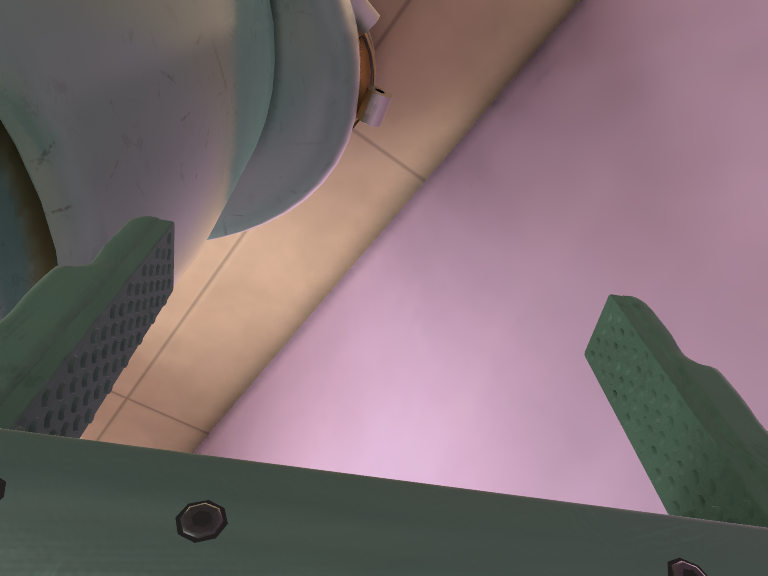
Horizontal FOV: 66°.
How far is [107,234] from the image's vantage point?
0.21m

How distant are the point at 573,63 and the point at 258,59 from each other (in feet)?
1.15

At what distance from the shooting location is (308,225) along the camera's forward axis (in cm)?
80.3

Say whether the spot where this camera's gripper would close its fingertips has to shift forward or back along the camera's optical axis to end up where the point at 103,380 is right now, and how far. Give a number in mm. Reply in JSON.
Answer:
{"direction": "back", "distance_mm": 42}

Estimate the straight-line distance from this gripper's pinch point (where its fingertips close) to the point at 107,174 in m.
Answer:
0.12

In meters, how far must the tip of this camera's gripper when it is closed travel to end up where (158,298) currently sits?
0.06

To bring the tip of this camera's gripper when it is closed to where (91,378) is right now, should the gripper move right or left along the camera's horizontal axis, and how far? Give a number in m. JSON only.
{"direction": "left", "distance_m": 0.054}

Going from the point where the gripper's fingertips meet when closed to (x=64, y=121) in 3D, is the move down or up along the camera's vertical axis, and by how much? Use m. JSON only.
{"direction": "up", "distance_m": 0.053}

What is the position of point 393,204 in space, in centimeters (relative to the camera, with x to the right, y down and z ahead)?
(1.3, -11.2, 78.8)

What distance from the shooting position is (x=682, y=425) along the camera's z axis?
0.373ft

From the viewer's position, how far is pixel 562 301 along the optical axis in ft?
1.35

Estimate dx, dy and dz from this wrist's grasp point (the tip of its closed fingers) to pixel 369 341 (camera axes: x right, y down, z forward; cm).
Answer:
(-1.8, 5.9, 50.2)

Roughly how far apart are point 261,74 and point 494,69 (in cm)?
38.9

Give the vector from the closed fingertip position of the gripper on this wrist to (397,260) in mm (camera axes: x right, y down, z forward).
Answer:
(14, -34, 555)

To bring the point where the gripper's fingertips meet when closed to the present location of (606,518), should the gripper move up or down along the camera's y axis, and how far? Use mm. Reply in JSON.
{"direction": "down", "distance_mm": 25}

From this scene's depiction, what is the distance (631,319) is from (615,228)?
28.4 cm

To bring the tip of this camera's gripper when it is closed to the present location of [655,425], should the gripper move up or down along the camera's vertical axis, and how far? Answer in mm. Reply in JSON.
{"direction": "down", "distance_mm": 28}

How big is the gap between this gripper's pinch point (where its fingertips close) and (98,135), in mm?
122

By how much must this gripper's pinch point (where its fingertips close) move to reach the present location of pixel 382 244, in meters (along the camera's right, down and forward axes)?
(-0.004, -0.059, 0.628)

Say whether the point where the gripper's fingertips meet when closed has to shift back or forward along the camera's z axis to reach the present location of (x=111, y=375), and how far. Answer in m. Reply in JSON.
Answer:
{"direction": "back", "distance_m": 0.038}
